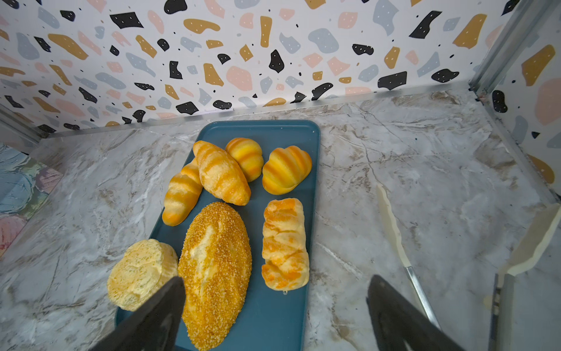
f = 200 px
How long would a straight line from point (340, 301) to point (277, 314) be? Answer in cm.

8 cm

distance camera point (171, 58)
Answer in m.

0.42 m

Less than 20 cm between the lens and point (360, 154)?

no

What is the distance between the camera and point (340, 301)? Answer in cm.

25 cm

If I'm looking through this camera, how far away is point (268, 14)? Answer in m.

0.35 m

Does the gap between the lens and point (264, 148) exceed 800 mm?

no

